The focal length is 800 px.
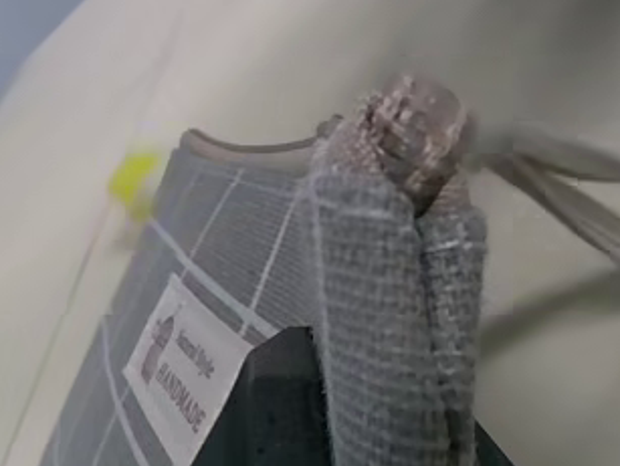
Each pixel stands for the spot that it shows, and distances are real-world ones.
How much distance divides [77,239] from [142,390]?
0.239 m

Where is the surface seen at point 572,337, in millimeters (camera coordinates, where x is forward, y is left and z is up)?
(136, -44, -18)

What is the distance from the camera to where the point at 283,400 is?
74mm

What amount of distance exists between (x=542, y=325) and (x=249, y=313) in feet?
0.169

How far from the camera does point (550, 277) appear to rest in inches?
5.84

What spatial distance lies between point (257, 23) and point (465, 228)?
34.1 centimetres

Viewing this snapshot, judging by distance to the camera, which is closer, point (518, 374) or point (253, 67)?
point (518, 374)

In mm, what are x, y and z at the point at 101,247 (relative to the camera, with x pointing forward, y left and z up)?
(357, 94, -7)

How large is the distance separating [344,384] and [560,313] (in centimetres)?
9.0

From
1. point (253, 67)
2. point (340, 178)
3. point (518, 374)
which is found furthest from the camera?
point (253, 67)

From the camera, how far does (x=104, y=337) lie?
0.205 metres

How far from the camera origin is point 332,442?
0.208 ft

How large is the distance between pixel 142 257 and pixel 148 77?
0.298 meters

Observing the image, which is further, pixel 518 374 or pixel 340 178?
pixel 518 374

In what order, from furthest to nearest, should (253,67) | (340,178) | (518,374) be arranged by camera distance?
(253,67) > (518,374) > (340,178)

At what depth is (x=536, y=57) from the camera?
198 mm

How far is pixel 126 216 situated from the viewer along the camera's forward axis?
0.358 metres

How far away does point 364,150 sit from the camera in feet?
0.219

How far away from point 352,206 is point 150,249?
5.71 inches

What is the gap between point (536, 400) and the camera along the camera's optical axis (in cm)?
13.4

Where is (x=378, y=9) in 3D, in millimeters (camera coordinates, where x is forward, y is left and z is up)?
(289, -24, 79)

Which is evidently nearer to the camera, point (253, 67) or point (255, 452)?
point (255, 452)

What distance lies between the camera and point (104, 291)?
32.5 cm
